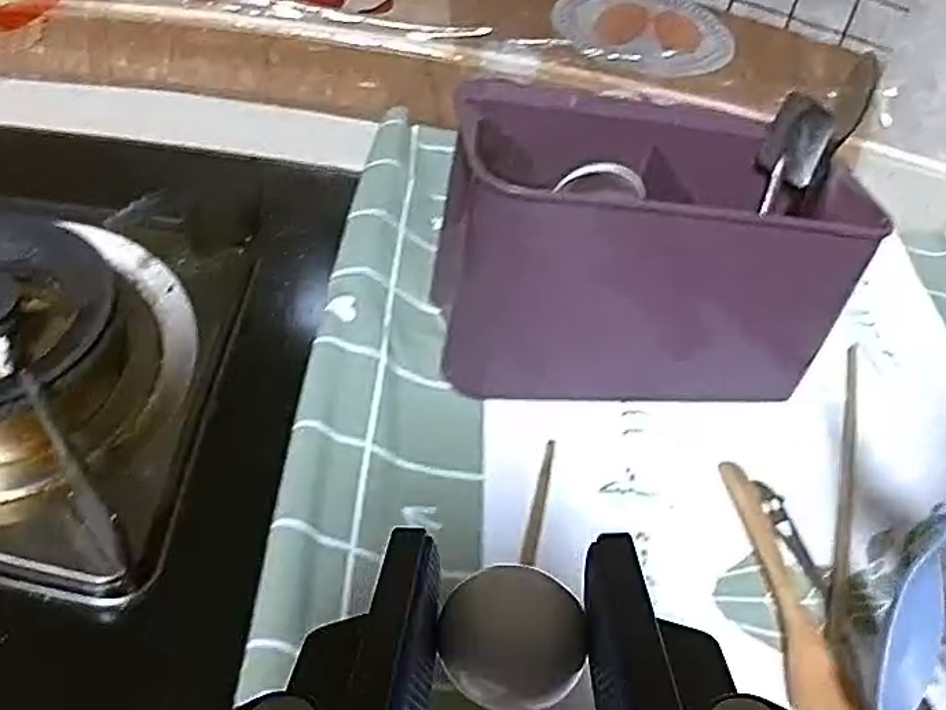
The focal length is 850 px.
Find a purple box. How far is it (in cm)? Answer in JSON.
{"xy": [641, 269], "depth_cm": 33.0}
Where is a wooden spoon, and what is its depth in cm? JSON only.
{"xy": [794, 600], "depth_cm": 31.4}
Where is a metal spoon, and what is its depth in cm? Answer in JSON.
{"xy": [510, 637], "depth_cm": 10.7}
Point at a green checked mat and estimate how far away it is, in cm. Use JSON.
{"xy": [354, 366], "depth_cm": 34.8}
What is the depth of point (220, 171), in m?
0.446
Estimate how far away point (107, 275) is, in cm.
32.0
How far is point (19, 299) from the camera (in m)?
0.300
